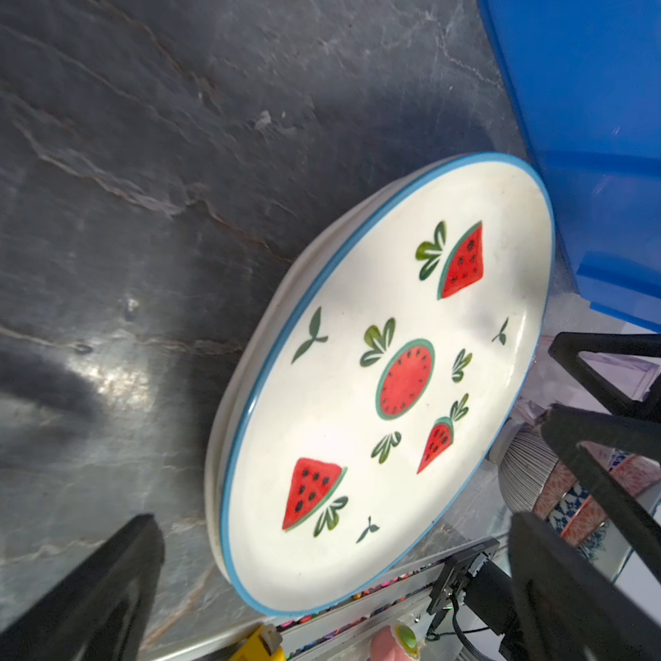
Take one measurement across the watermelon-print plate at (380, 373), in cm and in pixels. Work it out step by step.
True size ≈ 17.5 cm
Edges: (247, 602), (508, 156)
Size in the image = sqrt((508 - 247)^2 + (602 - 156)^2) = 517 px
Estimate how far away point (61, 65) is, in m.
0.078
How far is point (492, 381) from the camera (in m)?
0.239
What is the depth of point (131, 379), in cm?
11.1
